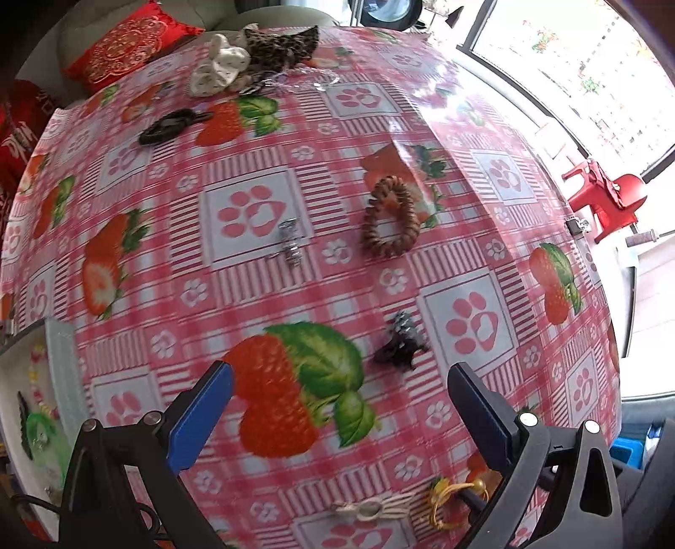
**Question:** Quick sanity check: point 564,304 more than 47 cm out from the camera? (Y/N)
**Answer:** N.

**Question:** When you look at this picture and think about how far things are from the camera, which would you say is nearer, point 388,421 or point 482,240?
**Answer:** Point 388,421.

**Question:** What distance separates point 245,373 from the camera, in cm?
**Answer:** 14.2 cm.

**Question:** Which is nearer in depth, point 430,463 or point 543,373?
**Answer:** Point 430,463.

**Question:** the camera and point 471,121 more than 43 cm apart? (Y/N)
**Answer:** N.

